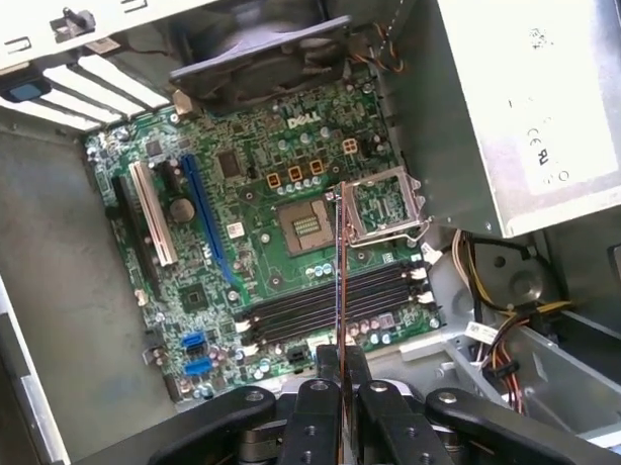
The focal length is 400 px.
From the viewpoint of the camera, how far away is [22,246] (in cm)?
24.1

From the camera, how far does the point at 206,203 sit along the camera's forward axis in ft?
1.076

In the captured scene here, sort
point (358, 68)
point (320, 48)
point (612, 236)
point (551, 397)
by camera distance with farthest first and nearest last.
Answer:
point (358, 68)
point (551, 397)
point (612, 236)
point (320, 48)

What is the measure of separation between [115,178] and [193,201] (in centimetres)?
6.5

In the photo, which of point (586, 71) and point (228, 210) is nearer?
point (586, 71)

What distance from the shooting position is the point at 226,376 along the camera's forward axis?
348 millimetres

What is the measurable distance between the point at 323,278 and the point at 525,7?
229 millimetres

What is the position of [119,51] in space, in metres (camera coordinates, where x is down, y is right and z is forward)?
(-0.089, -0.094, 0.195)

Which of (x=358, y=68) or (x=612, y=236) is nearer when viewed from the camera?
(x=612, y=236)

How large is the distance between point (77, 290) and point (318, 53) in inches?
8.89

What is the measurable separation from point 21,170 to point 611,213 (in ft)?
1.237

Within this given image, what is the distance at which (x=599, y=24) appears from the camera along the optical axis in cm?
18.2

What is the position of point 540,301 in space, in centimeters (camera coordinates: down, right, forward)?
(6.0, 20.0, 34.4)

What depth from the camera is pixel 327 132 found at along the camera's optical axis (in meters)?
0.320

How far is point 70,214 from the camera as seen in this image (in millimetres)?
296

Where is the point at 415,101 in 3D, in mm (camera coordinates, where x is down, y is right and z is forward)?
(-86, 69, 263)

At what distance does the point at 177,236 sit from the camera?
0.338 meters

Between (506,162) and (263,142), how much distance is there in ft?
0.649

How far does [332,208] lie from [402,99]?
0.100m

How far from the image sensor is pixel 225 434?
0.097 metres

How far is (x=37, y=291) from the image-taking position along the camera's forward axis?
24.2cm

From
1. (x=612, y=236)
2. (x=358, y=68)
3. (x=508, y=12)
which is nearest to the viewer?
(x=508, y=12)

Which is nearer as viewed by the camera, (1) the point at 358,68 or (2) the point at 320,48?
(2) the point at 320,48
